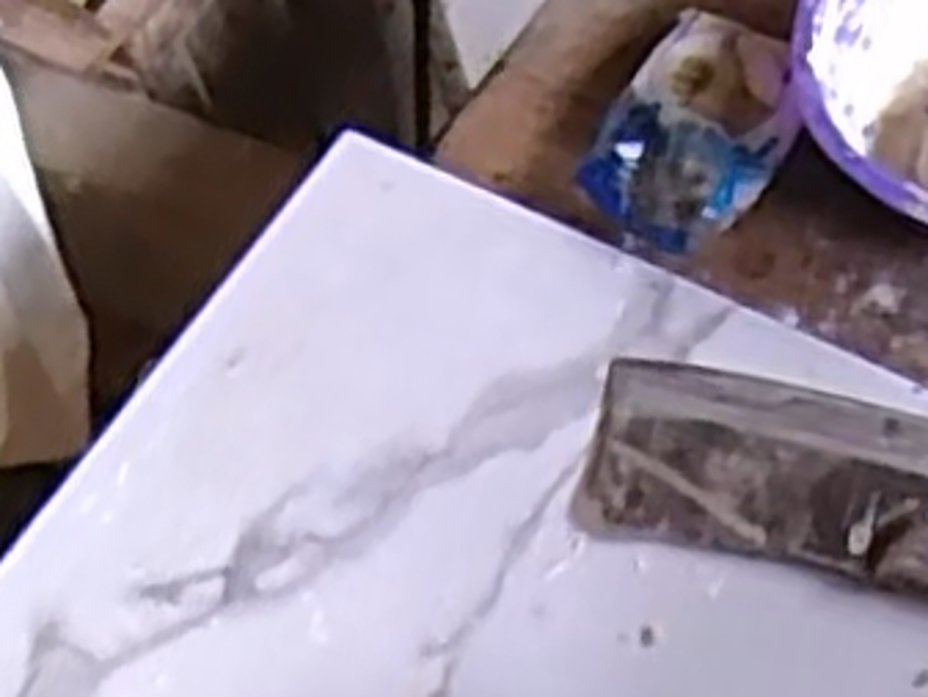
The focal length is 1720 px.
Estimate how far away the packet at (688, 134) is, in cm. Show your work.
Edge pixels: (771, 38), (624, 243)
Actual size ≈ 11.8 cm
Size in the image = √((771 − 624)² + (243 − 38)²) = 252 px
Distance = focal length × actual size / size in the image = 1720 × 11.8 / 252 = 80.5 cm
